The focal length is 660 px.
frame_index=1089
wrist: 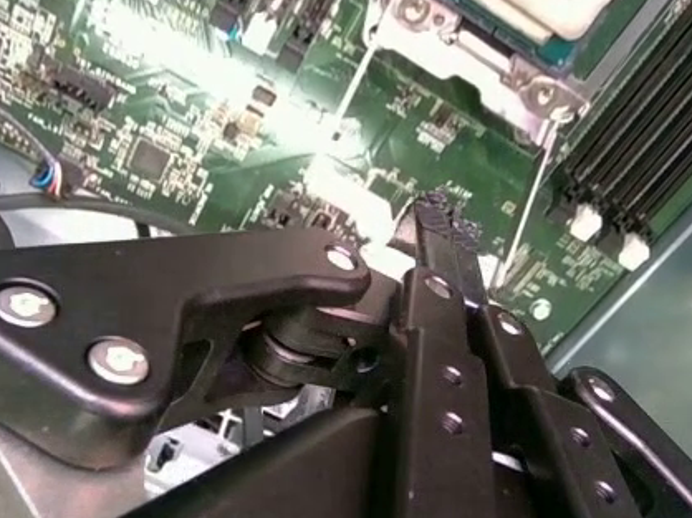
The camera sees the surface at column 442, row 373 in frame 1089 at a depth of 9.2 centimeters.
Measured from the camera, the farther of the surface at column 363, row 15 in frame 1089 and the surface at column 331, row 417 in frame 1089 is the surface at column 363, row 15 in frame 1089.
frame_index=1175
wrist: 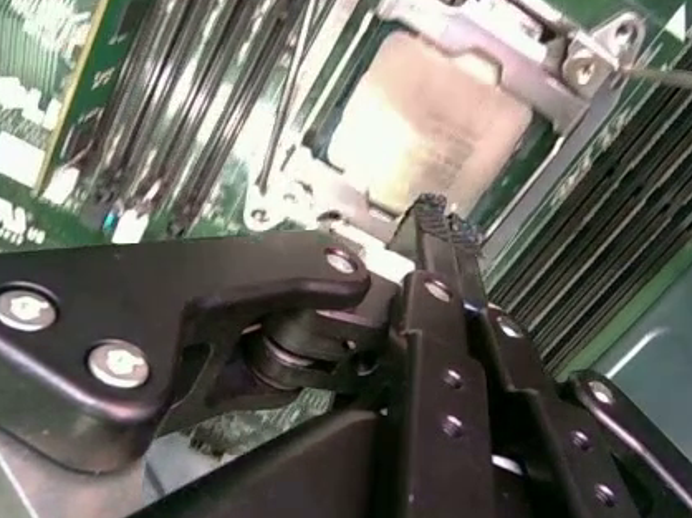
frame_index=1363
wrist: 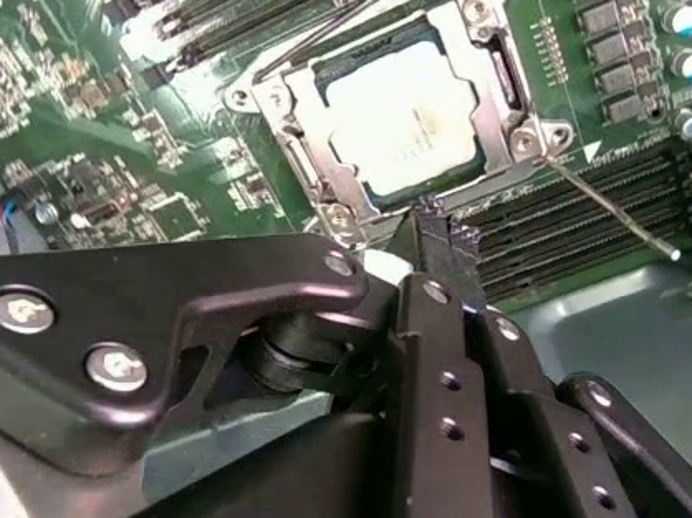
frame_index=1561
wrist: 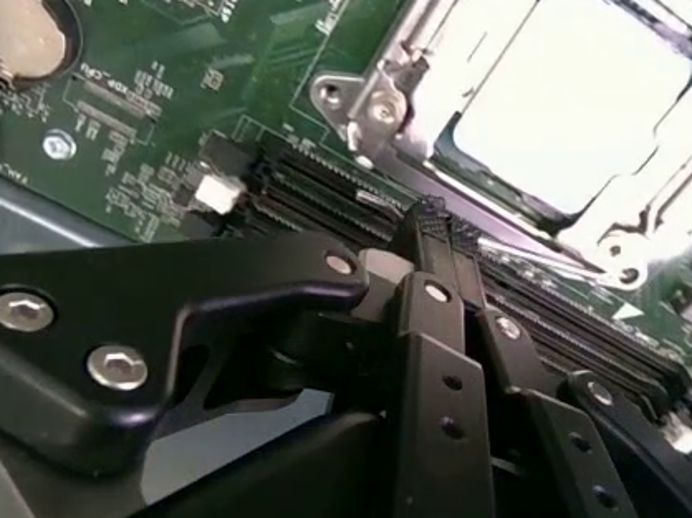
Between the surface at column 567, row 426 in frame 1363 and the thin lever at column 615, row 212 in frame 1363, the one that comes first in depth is the surface at column 567, row 426 in frame 1363.
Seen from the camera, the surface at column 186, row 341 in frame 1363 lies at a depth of 8.7 centimeters.
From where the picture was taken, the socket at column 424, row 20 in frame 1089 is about 18.9 centimeters away.
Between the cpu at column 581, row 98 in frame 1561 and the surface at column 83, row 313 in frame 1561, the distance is 11.6 centimeters.
